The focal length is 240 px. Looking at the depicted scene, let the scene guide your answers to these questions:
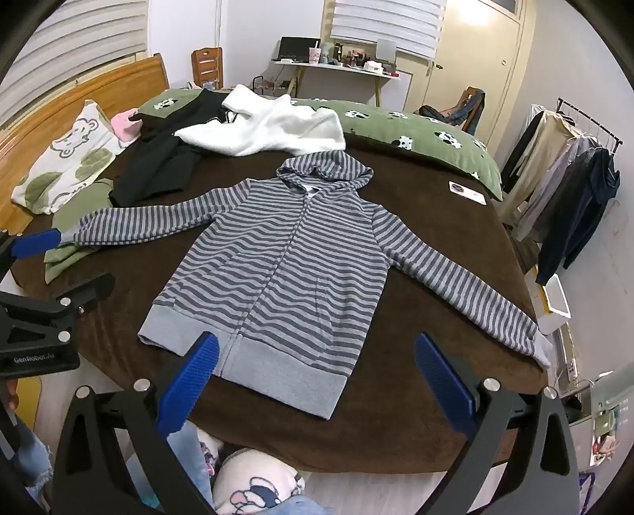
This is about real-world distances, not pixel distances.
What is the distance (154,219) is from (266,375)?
0.502m

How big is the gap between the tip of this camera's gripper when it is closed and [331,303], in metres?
0.313

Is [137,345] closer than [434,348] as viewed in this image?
No

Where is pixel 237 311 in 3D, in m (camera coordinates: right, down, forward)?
(-0.134, 0.085, 0.403)

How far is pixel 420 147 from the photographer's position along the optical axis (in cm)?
83.6

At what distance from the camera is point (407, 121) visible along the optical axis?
884 mm

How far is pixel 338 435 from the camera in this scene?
29.4cm

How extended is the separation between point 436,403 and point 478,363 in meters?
0.132

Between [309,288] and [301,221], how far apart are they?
191 mm

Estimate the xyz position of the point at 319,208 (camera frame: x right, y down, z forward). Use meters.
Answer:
(0.011, -0.140, 0.619)

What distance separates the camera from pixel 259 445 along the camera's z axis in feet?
0.894

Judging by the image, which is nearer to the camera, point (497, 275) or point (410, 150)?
point (497, 275)

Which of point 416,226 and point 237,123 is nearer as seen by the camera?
point 416,226

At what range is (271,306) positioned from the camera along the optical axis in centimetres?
41.7

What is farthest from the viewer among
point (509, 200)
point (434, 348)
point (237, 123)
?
point (509, 200)

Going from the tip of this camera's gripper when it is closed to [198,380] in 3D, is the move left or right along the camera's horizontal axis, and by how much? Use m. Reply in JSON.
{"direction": "left", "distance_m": 0.050}

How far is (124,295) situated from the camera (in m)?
0.399

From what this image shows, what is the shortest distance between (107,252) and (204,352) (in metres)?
0.624

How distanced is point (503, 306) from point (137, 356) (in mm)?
777

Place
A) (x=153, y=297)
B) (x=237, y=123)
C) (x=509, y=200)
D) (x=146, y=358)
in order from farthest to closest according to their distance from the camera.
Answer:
1. (x=509, y=200)
2. (x=237, y=123)
3. (x=153, y=297)
4. (x=146, y=358)

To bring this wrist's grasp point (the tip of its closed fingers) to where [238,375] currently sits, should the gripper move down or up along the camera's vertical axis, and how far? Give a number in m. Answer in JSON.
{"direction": "down", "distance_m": 0.136}

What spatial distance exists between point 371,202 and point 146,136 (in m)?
0.936

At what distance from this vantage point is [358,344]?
383mm

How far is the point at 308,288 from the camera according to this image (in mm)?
457

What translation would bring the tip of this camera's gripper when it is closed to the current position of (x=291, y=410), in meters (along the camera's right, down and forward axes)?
(-0.036, 0.183, 0.186)

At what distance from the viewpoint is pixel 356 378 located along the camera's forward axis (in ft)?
1.172

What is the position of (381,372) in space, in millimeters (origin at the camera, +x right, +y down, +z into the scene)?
(110, 182, 367)
